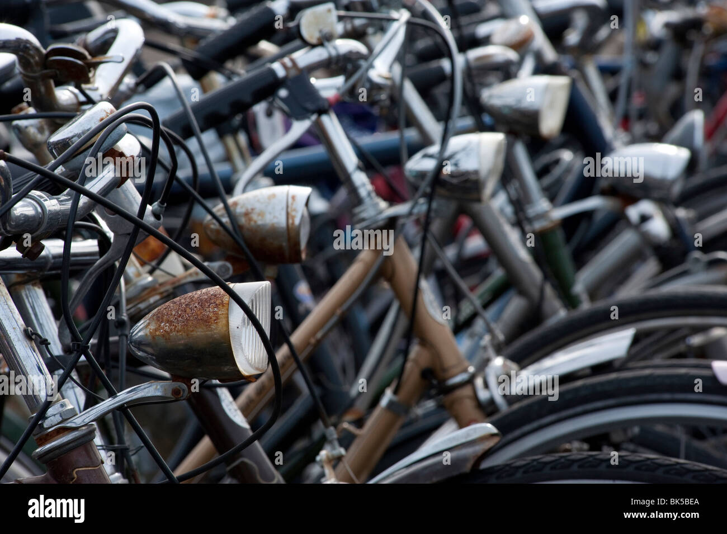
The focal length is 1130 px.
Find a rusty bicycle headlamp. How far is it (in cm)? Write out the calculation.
Location: (206, 334)
Edges: (130, 346), (269, 323)
Size in pixels = √((269 - 130)² + (346 - 323)²) = 141 px
Physical size ≈ 9.8 cm
Distance from the camera = focal length × physical size / size in pixels = 1130 × 9.8 / 141 = 78.5 cm
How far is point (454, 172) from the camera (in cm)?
107.1
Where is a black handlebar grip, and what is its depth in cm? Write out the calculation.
Location: (225, 102)
Edges: (170, 128), (283, 78)
Size in pixels = √((283 - 170)² + (128 - 78)²) = 124 px
Physical size ≈ 11.7 cm
Distance from the camera = focal length × physical size / size in pixels = 1130 × 11.7 / 124 = 106.6 cm
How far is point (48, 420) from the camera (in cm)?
80.5
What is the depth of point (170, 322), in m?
0.783
